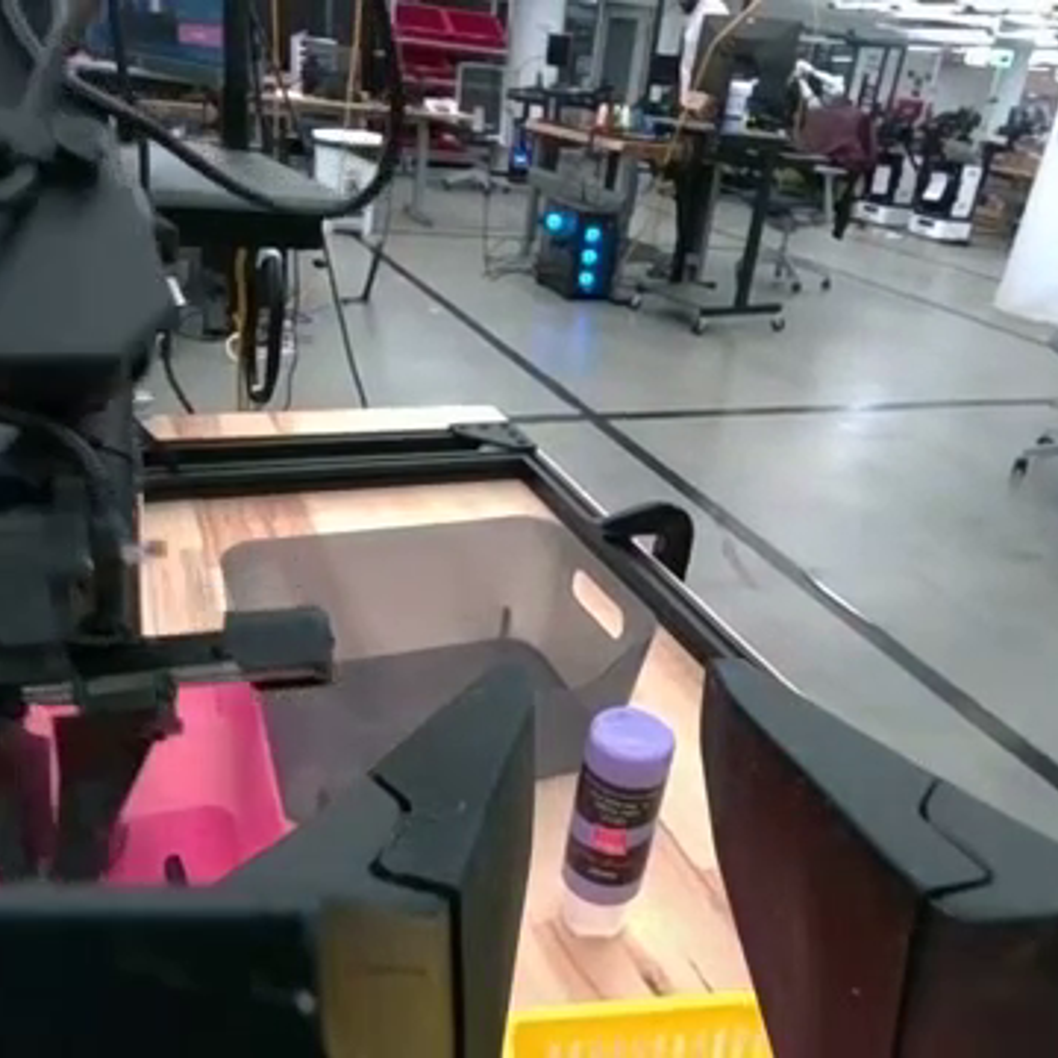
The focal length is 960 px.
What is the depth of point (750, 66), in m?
4.651
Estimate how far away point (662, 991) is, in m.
0.380
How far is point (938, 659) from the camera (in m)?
2.358
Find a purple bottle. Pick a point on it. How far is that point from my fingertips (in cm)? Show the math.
Where the fingertips would meet: pixel (625, 695), depth ~ 10.9 cm
Purple bottle: pixel (633, 739), depth ~ 36.1 cm
Forward = object depth - fingertip depth = 36.1 - 10.9 = 25.2 cm
Right of the fingertips ~ 2.8 cm
Down from the fingertips ~ 5.9 cm
Straight-line distance = sqrt(forward**2 + right**2 + down**2) = sqrt(25.2**2 + 2.8**2 + 5.9**2) = 26.0 cm
